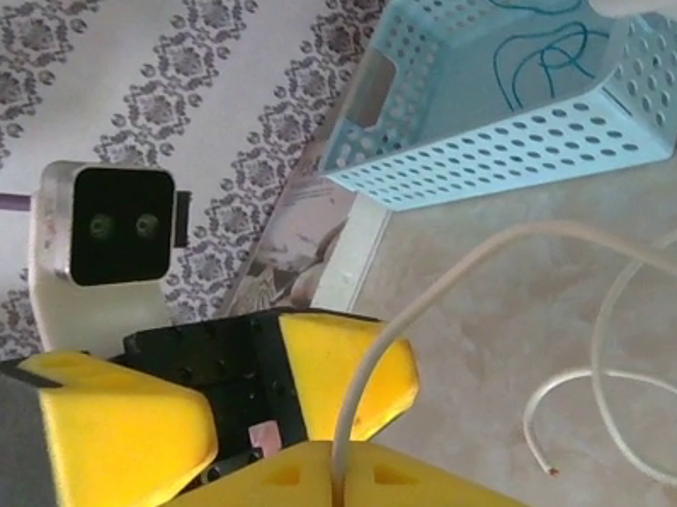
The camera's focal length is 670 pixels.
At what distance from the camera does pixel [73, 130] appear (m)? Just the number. 0.655
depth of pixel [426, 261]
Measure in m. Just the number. 0.542
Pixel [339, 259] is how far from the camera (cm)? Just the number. 58.8
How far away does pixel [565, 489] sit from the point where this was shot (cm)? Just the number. 35.2
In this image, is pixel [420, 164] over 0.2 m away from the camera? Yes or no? yes
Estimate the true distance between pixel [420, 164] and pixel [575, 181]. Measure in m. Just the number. 0.110
